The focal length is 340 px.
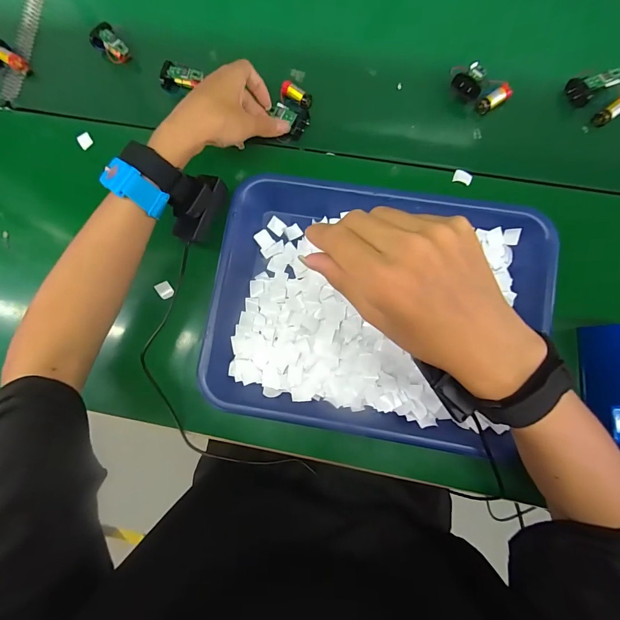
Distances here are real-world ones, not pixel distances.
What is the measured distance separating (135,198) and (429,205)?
11.18 inches

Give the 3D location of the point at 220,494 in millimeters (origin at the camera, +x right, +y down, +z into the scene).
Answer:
(-89, 184, 344)

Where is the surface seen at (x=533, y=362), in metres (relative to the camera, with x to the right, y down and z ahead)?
(0.130, 0.031, 0.200)

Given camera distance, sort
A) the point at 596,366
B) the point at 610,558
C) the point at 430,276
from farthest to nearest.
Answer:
the point at 596,366, the point at 610,558, the point at 430,276

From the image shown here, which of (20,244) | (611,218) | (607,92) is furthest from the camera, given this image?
(611,218)

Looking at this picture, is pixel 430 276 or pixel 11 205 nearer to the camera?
pixel 430 276

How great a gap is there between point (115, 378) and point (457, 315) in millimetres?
389

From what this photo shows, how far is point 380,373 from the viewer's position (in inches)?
13.95

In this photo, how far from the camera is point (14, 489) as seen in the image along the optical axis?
20.9cm

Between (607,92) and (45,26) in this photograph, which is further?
(45,26)

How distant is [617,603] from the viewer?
21.6 cm

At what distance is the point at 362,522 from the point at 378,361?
0.551 feet

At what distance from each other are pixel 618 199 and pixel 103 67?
0.770 metres

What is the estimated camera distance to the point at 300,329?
1.216 ft

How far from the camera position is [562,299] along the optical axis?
0.583 m

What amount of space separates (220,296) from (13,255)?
281mm

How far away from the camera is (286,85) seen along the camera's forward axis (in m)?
0.405

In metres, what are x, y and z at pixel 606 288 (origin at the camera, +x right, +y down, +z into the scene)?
(0.458, -0.034, 0.532)

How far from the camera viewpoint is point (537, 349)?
200 mm

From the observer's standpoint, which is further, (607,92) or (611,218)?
(611,218)

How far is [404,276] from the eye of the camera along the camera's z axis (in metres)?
0.174

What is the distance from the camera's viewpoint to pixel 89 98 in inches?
19.37

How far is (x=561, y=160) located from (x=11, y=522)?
65.1cm
